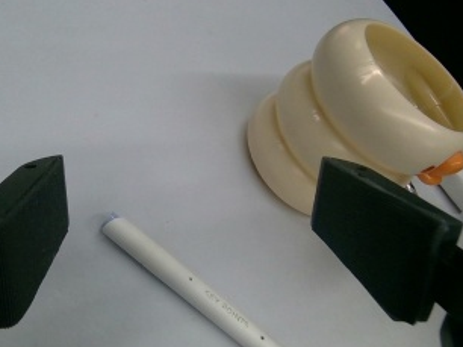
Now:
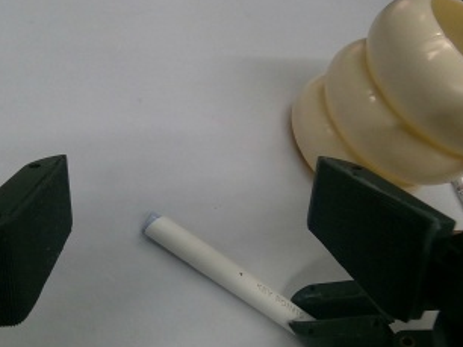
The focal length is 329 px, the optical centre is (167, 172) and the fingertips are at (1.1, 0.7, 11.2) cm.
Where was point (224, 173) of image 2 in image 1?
[181, 184]
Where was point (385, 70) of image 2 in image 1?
[326, 91]
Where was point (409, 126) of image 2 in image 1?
[349, 145]
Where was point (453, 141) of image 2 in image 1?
[387, 160]
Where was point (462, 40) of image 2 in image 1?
[399, 64]
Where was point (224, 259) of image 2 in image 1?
[175, 263]
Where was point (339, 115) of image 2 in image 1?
[288, 133]
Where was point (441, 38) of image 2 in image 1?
[371, 64]
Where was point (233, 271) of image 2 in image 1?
[183, 276]
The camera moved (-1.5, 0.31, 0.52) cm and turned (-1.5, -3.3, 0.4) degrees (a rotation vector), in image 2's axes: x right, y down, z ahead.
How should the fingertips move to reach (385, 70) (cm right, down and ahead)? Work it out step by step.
Match in image 1: (326, 91)
Lens distortion: small
Corrected for the turn = (326, 91) rotated by (1.5, 3.3, -0.4) degrees = (351, 78)
Parallax in x = 351 - 385 = -34 px
Pixels from centre = 351 - 167 = 184 px
Depth = (focal length * move right - pixels from centre * move ahead) / parallax = (329 * (-1.5) - 184 * 0.52) / (-34) = (-493.5 - 95.68) / (-34) = -589.18 / (-34) = 17.3 cm
Right of the camera = (x - centre x) * depth / focal length = (385 - 167) * 17.3 / 329 = 11.5 cm
Down from the camera = (y - centre y) * depth / focal length = (70 - 172) * 17.3 / 329 = -5.4 cm
Offset = (right, down, depth) - fingertips = (11.5, -5.4, 17.3) - (1.1, 0.7, 11.2) = (10.4, -6.1, 6.1) cm
Between the fingers? no
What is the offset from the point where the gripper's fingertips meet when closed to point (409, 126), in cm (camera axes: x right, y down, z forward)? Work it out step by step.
Match in image 1: (349, 145)
Lens distortion: small
Corrected for the turn = (349, 145) rotated by (1.5, 3.3, -0.4) degrees = (375, 134)
Parallax in x = 375 - 409 = -34 px
Pixels from centre = 375 - 167 = 208 px
Depth = (focal length * move right - pixels from centre * move ahead) / parallax = (329 * (-1.5) - 208 * 0.52) / (-34) = (-493.5 - 108.16) / (-34) = -601.66 / (-34) = 17.7 cm
Right of the camera ~ 13.2 cm
Down from the camera ~ -2.5 cm
Offset = (right, down, depth) - fingertips = (13.2, -2.5, 17.7) - (1.1, 0.7, 11.2) = (12.1, -3.2, 6.5) cm
Between the fingers? no
